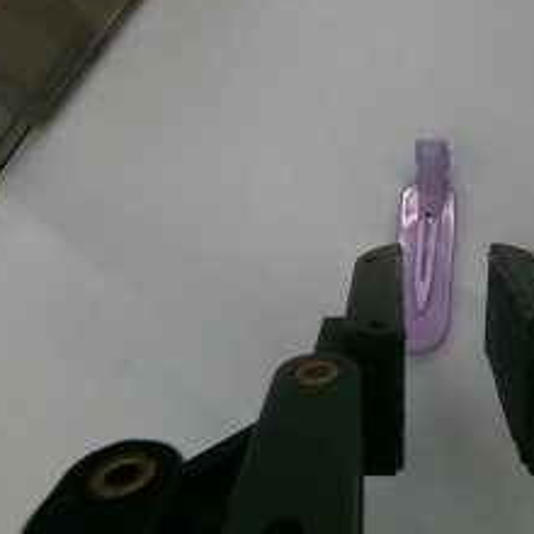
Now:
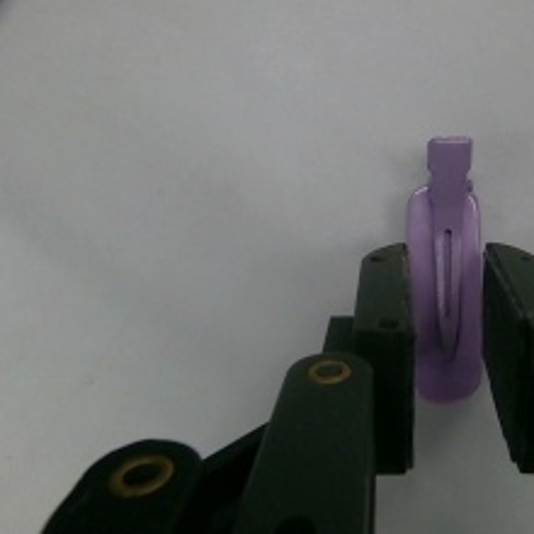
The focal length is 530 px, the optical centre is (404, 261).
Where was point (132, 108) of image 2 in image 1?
[173, 148]
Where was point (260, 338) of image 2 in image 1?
[271, 323]
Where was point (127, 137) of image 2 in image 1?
[168, 170]
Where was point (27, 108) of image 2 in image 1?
[95, 155]
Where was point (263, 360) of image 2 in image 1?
[273, 342]
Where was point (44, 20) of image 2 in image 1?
[112, 92]
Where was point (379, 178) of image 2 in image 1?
[368, 183]
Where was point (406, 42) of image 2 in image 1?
[386, 77]
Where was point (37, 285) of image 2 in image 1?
[92, 292]
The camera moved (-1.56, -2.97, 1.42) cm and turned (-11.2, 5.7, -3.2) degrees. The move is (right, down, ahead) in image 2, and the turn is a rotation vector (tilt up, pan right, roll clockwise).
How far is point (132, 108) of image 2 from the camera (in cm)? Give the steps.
Same point in image 1: (173, 148)
Lens distortion: small
With the camera's turn undone = (173, 148) rotated by (11.2, -5.7, 3.2) degrees = (99, 8)
Parallax in y = 8 - 108 = -100 px
Pixels from centre = 8 - 261 = -253 px
Depth = (focal length * move down - pixels from centre * move ahead) / parallax = (530 * (-2.97) - (-253) * 1.42) / (-100) = (-1574.1 - (-359.26)) / (-100) = -1214.84 / (-100) = 12.1 cm
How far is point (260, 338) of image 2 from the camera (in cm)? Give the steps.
Same point in image 1: (271, 323)
Lens distortion: small
With the camera's turn undone = (271, 323) rotated by (11.2, -5.7, 3.2) degrees = (213, 210)
Parallax in y = 210 - 338 = -128 px
Pixels from centre = 210 - 261 = -51 px
Depth = (focal length * move down - pixels from centre * move ahead) / parallax = (530 * (-2.97) - (-51) * 1.42) / (-128) = (-1574.1 - (-72.42)) / (-128) = -1501.68 / (-128) = 11.7 cm
